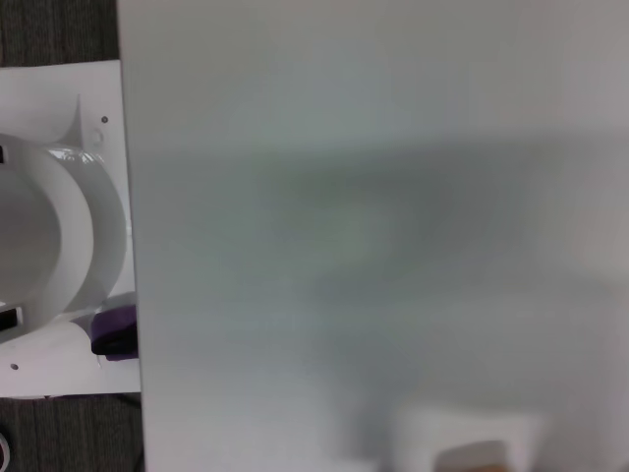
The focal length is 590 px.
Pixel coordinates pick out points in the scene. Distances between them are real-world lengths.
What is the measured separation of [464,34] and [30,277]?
540mm

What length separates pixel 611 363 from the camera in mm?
181

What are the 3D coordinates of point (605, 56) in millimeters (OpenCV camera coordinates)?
(85, -54, 179)

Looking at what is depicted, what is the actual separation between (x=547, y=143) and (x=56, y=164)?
53.8cm

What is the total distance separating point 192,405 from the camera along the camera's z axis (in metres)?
0.192

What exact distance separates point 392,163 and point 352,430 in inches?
3.33

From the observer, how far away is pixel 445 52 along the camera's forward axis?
182mm

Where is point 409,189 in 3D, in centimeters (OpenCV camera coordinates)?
(2.7, -1.5, 18.4)

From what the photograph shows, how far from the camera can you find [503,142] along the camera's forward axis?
0.596ft

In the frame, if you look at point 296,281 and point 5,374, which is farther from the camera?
point 5,374

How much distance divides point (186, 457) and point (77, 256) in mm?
469

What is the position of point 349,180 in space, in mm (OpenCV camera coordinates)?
(9, -18, 186)

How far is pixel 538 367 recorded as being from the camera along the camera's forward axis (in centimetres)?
18.3

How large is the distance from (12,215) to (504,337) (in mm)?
536

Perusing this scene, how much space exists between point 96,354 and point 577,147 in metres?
0.627

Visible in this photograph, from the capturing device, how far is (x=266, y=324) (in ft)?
0.620

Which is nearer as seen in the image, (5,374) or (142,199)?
(142,199)

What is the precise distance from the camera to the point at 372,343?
0.187 meters

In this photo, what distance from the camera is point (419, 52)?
183 millimetres

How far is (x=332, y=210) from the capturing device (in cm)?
18.6

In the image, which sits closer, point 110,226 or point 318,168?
point 318,168
